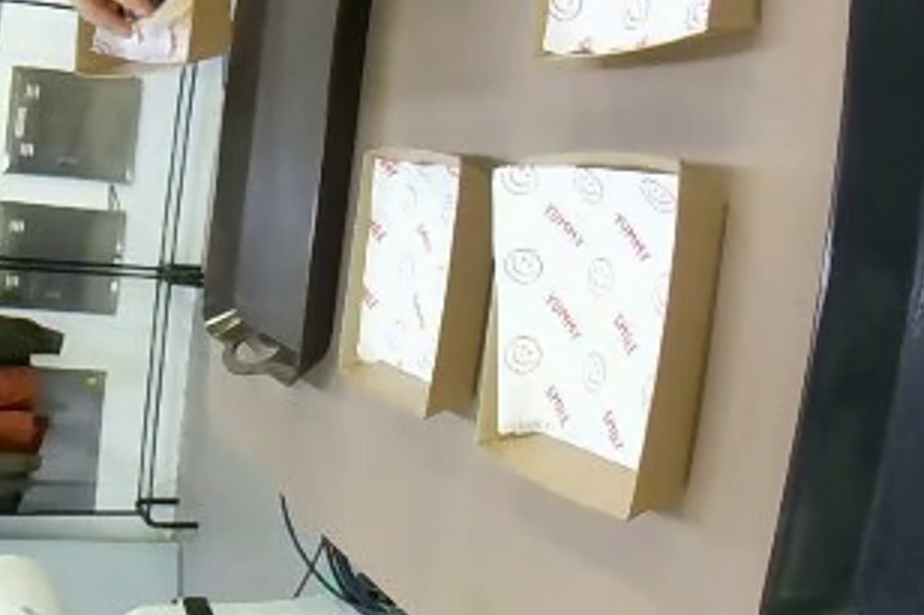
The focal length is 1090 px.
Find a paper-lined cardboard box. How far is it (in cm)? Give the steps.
Position in the image: (454, 331)
Edges: (402, 407), (436, 154)
Apparent size = sqrt((436 - 402)^2 + (407 - 154)^2) = 255 px
True size ≈ 15.0 cm
Depth = focal length * true size / apparent size = 1090 * 15.0 / 255 = 64.1 cm
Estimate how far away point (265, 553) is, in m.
3.523
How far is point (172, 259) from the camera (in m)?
4.298
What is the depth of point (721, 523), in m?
0.410
